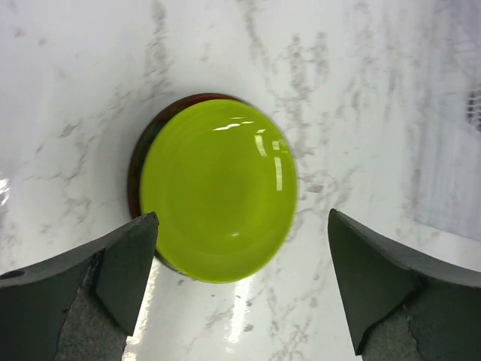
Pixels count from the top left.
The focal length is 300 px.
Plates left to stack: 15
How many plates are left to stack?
There are 15 plates left to stack.
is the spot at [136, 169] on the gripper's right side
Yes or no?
No.
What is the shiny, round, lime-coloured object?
A plate.
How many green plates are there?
There is one green plate.
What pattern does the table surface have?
Grey marble-like veining on white.
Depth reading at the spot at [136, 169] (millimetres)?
Approx. 223 millimetres.
